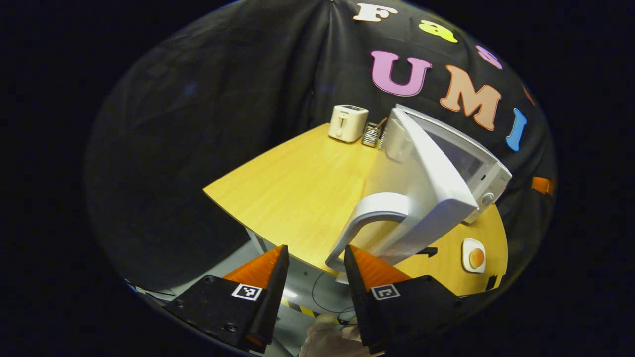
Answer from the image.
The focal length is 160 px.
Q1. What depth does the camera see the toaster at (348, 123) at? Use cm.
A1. 57.9

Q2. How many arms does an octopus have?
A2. An octopus has eight arms.

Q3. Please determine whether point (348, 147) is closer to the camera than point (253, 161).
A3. Nope

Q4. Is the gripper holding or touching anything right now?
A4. The gripper's fingers are apart with nothing held between them, though they are close to the handle of the open white door.

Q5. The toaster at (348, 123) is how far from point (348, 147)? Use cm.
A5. 11.2

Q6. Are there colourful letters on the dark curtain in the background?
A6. Yes, there are several colourful letters on the dark curtain.

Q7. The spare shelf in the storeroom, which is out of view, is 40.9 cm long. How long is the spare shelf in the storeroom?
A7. 40.9 cm

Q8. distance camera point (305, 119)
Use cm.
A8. 87.1

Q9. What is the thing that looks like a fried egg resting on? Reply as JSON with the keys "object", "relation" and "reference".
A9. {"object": "fried egg lookalike", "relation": "on", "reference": "wooden table"}

